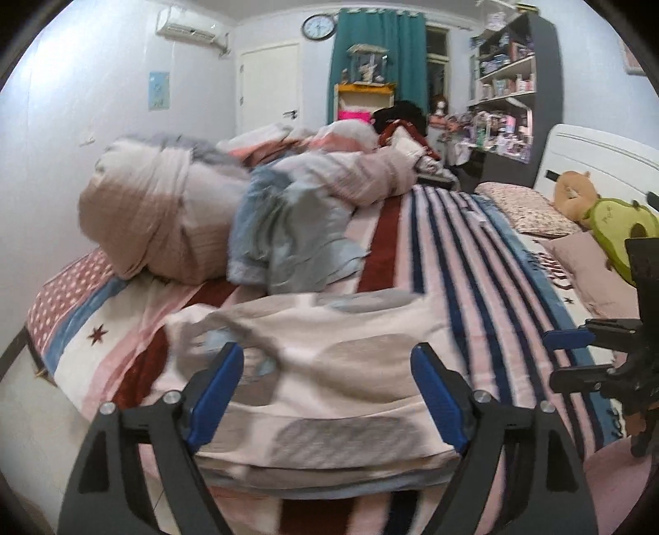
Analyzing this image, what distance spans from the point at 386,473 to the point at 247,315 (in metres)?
0.18

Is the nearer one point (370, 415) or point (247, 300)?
point (370, 415)

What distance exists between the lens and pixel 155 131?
1.61 metres

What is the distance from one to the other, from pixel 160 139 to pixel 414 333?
1.884ft

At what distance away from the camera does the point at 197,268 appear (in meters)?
0.42

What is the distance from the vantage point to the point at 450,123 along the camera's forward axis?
86.27 inches

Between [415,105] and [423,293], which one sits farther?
[415,105]

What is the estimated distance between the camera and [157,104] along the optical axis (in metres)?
1.51

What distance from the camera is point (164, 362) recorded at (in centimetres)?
28.9

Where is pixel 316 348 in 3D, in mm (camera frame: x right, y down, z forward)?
(-9, 60, 206)

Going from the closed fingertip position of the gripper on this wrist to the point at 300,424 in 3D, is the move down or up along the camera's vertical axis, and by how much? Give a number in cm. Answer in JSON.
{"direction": "down", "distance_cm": 7.6}

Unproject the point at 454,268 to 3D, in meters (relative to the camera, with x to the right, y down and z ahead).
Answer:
(0.306, -0.020, 0.551)

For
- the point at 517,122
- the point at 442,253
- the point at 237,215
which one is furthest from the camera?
the point at 517,122

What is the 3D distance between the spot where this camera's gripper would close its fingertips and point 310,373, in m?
0.08

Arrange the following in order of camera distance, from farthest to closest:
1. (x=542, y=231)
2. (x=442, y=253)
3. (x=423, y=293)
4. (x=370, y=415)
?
(x=542, y=231) > (x=442, y=253) > (x=423, y=293) > (x=370, y=415)

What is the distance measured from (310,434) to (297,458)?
0.071ft

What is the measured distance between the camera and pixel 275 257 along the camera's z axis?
378 millimetres

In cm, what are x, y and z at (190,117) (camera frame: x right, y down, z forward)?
(-144.5, -169.2, 198.0)

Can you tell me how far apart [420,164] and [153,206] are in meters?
1.94

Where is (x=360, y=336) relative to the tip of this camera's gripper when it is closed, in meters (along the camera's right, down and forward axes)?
(0.029, 0.016, 0.081)

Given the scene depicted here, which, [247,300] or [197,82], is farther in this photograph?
[197,82]

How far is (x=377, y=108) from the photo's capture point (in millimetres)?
2287

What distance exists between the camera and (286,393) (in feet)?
0.60

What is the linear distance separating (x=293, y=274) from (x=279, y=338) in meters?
0.21

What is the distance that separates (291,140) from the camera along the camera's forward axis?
67.1 centimetres

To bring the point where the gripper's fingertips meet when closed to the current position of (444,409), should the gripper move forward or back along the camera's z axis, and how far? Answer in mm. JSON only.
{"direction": "back", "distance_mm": 59}

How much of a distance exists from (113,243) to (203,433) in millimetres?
408
